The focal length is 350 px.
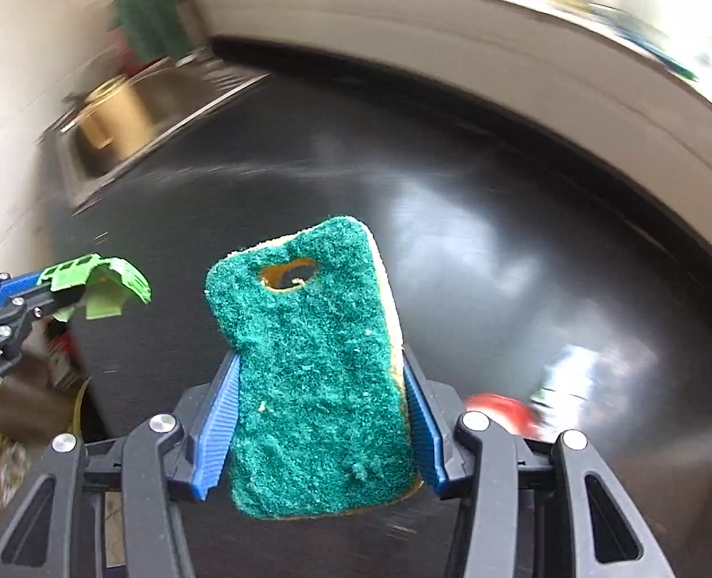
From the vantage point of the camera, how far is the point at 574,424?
0.208m

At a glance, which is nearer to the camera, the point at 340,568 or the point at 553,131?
the point at 340,568

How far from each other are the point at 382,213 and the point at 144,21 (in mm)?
631

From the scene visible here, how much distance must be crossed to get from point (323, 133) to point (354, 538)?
1.357 feet

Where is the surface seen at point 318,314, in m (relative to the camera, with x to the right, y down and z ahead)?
(-0.011, 0.008, 0.107)

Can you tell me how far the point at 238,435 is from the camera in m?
0.094

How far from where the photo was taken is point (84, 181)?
0.430 meters

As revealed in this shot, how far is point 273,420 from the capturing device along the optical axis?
0.315ft

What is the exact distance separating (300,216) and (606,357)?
30.9cm

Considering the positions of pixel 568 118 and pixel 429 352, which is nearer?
pixel 429 352

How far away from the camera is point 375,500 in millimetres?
87

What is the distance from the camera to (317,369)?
0.330 ft

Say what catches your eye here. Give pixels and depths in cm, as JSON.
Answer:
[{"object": "worn sponge", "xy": [312, 370], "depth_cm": 10.1}]

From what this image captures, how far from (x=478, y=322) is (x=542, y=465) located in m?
0.198

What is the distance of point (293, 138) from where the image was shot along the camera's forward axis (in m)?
0.398

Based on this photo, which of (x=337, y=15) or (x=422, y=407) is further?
(x=337, y=15)

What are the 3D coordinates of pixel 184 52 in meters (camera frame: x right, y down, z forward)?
(-0.344, -0.492, 0.533)

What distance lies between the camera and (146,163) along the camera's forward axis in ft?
1.383
